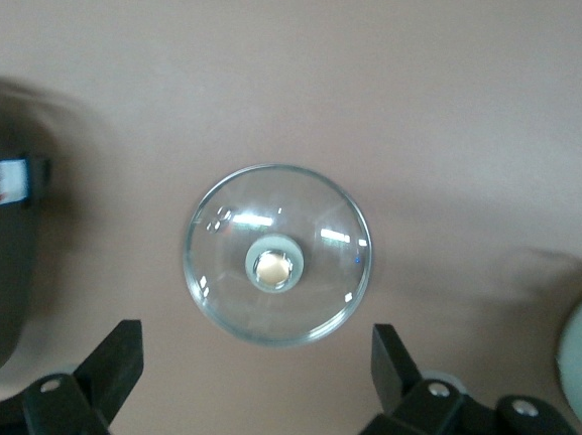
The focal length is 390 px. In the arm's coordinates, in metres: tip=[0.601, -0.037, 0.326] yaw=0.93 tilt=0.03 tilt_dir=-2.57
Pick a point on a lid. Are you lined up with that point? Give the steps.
Lid: at (277, 253)
Spot straight below the gripper: (281, 225)
Error right in the picture: about -0.004 m
Error up in the picture: about -0.028 m
Picture right, in the arm's axes = (cos(yaw), sin(yaw)) = (cos(0.93), sin(0.93)) = (0.598, 0.802)
Picture up, in the arm's axes = (-sin(yaw), cos(yaw)) = (-0.802, 0.598)
Move = error right * picture right + error up * picture up = -0.004 * (0.598, 0.802) + (-0.028) * (-0.802, 0.598) = (0.020, -0.020) m
Goal = tip + move = (0.601, -0.037) + (0.020, -0.020) = (0.621, -0.057) m
Length of the move = sqrt(0.020^2 + (-0.020)^2) = 0.028 m
Lined up (within 0.02 m)? 0.028 >= 0.02, so no
